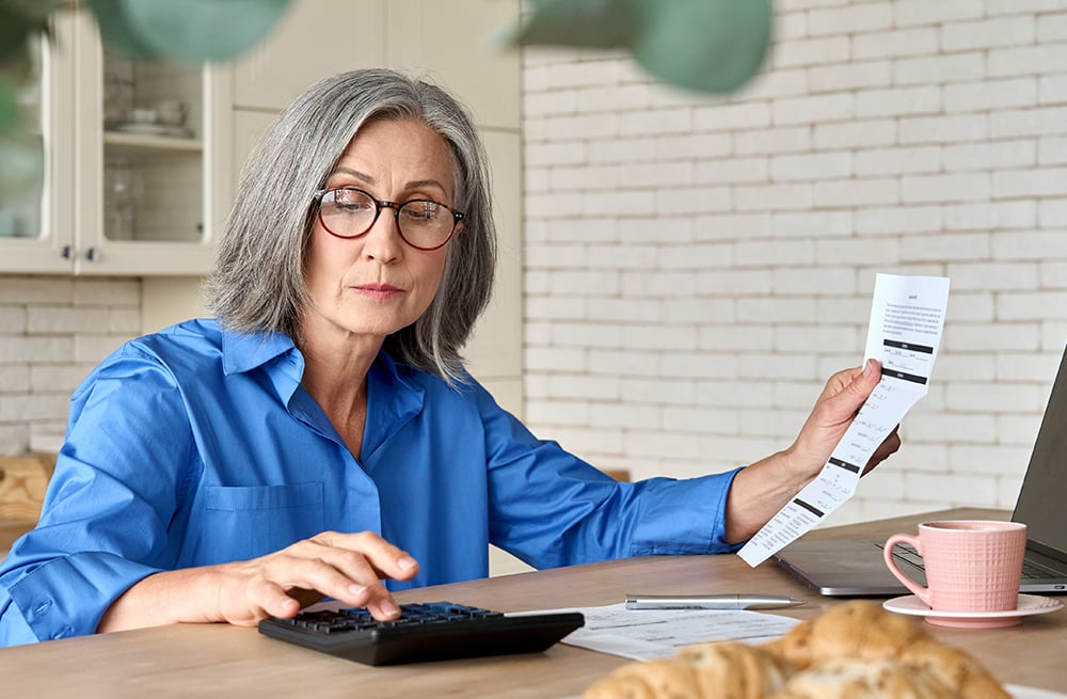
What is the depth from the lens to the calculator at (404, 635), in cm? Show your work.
Edge pixels: (266, 637), (582, 612)
Physical size across the line of sight ~ 26.4 cm
Apparent size = sqrt((582 - 266)**2 + (637 - 612)**2) = 317 px
Focal length ~ 1380 px
Distance from the camera = focal length * physical size / apparent size = 1380 * 26.4 / 317 = 114.9 cm
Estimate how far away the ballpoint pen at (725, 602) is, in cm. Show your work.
Edge pixels: (625, 602), (804, 602)
Physical size across the line of sight ~ 18.8 cm
Apparent size = 804 - 625 = 179 px
Distance from the camera = focal length * physical size / apparent size = 1380 * 18.8 / 179 = 144.9 cm
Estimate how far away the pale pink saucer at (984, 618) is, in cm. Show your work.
Edge pixels: (885, 609), (1063, 607)
Physical size across the line of sight ~ 17.0 cm
Apparent size = sqrt((1063 - 885)**2 + (609 - 607)**2) = 178 px
Distance from the camera = focal length * physical size / apparent size = 1380 * 17.0 / 178 = 131.8 cm
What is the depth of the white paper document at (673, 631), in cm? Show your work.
Edge pixels: (509, 613), (789, 631)
Physical size across the line of sight ~ 26.5 cm
Apparent size = sqrt((789 - 509)**2 + (631 - 613)**2) = 281 px
Distance from the camera = focal length * physical size / apparent size = 1380 * 26.5 / 281 = 130.1 cm
